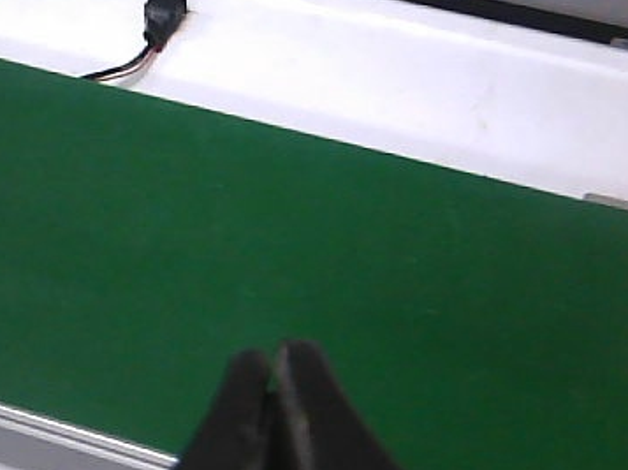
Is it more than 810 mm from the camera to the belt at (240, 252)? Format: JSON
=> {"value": false}
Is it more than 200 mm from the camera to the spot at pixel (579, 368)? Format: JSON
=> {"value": true}
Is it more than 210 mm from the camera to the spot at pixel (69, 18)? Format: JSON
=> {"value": true}
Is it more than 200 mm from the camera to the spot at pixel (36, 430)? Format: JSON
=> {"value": true}
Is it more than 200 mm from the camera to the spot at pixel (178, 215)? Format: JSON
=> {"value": true}
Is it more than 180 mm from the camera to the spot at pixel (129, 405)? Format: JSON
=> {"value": true}
